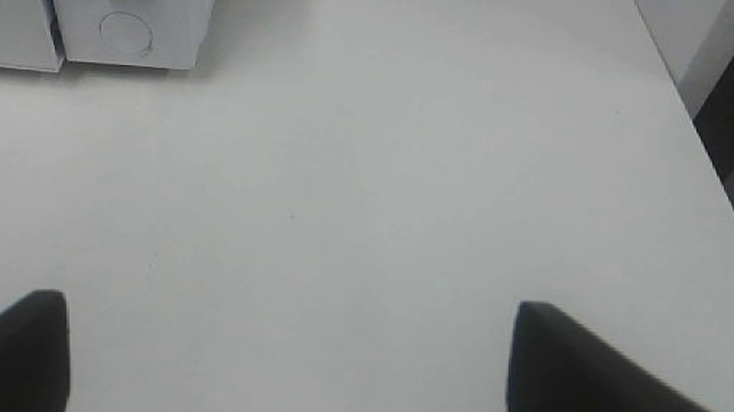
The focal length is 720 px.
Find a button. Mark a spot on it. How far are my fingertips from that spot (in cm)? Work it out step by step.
Where the fingertips would meet: at (299, 346), depth ~ 12.0 cm
Button: at (122, 29), depth ~ 49.5 cm
Ahead = object depth - fingertip depth = 49.5 - 12.0 = 37.5 cm
Right of the fingertips ~ -12.1 cm
Down from the fingertips ~ -11.9 cm
Total distance = sqrt(ahead**2 + right**2 + down**2) = sqrt(37.5**2 + (-12.1)**2 + (-11.9)**2) = 41.2 cm
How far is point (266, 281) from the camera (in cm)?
40.9
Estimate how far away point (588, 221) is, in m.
0.45
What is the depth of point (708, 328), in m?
0.40
